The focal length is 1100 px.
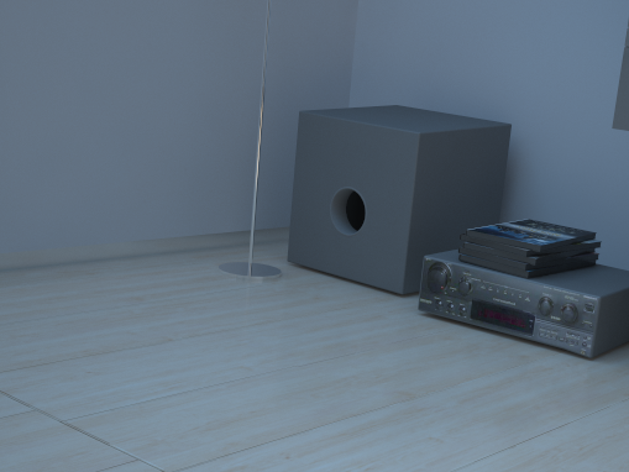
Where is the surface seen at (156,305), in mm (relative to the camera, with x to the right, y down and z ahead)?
(-342, 154, 2434)

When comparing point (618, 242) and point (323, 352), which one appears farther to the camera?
point (618, 242)

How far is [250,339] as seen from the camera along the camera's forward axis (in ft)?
7.35

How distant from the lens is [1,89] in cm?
255

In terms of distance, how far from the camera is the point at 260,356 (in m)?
2.13

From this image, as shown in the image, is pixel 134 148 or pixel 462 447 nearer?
pixel 462 447

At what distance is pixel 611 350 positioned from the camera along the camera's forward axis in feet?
7.83

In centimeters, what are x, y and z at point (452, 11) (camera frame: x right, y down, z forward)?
(39, -63, 310)

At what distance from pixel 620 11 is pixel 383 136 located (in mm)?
684

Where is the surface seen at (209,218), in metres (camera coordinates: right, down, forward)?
(-0.28, -0.05, 3.06)

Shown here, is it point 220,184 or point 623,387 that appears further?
point 220,184

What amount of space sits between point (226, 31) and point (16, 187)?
72 centimetres

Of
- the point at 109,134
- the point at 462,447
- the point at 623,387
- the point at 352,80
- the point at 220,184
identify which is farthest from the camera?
the point at 352,80

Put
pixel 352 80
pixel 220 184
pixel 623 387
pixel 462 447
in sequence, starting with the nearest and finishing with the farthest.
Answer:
1. pixel 462 447
2. pixel 623 387
3. pixel 220 184
4. pixel 352 80

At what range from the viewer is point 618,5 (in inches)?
108

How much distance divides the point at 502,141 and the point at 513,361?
83 centimetres

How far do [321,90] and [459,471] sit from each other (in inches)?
72.7

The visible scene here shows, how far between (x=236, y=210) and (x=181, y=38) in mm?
509

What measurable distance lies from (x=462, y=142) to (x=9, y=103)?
1.07m

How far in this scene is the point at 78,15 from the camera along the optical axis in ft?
8.71

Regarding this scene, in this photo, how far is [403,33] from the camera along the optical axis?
3.23 m

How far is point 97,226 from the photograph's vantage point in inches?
110

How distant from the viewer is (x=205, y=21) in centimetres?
293
